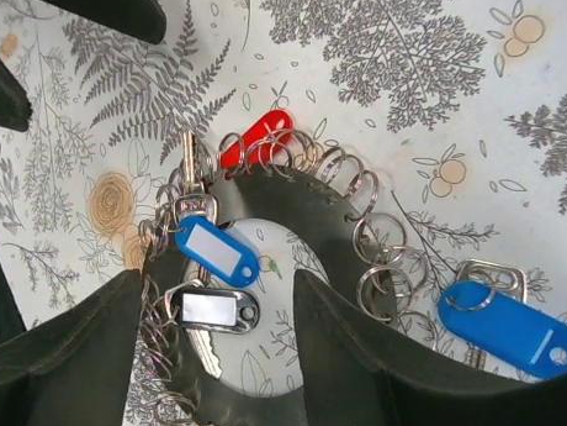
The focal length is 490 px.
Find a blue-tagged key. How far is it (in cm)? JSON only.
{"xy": [499, 324], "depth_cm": 17.6}
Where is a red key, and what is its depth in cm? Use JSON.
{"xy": [275, 120], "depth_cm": 23.9}
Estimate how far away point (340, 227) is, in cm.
21.5
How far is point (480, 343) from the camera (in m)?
0.180
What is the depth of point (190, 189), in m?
0.260
